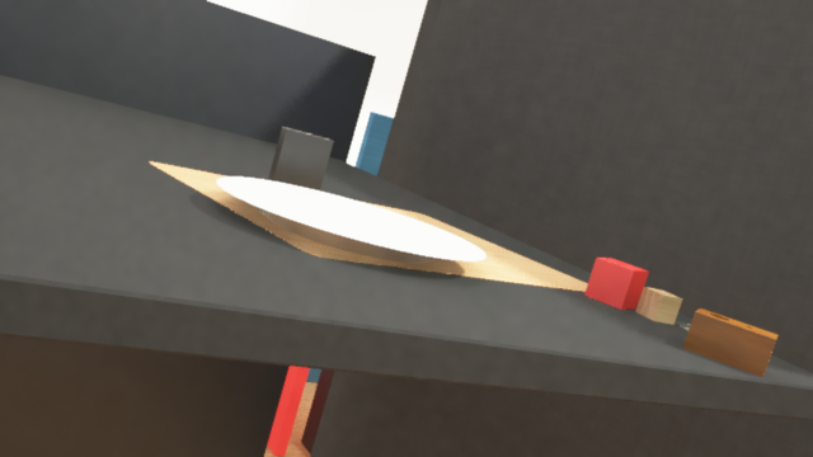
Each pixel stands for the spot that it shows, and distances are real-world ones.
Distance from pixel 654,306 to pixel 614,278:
4.6 cm
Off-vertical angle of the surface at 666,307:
1 deg
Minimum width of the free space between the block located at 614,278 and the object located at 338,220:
12.1 cm
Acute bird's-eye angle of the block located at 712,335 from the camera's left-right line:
28 deg
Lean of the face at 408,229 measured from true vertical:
73 deg
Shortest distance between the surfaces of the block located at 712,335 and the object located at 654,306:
7.0 cm
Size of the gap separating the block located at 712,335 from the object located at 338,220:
18.0 cm
